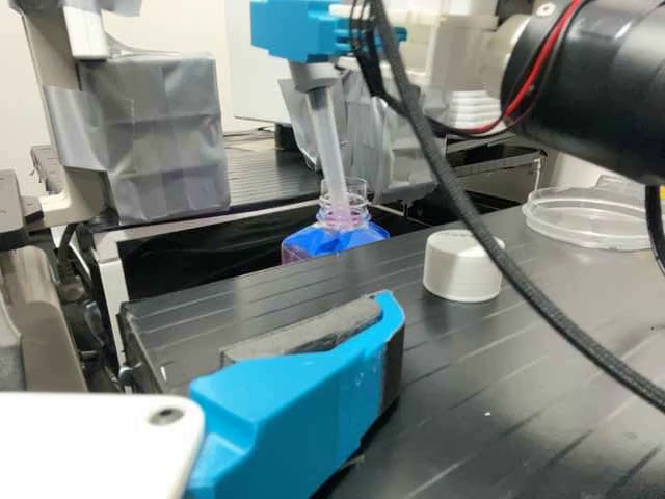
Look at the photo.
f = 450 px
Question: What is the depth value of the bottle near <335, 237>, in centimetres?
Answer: 31.5 centimetres

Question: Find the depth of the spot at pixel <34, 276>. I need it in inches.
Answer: 12.7 inches

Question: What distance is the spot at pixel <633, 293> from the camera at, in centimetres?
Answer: 23.9 centimetres

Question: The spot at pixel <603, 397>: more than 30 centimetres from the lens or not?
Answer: no

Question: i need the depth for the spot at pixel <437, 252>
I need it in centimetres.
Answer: 22.9 centimetres

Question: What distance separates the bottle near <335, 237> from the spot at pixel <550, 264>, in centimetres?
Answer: 13.6 centimetres

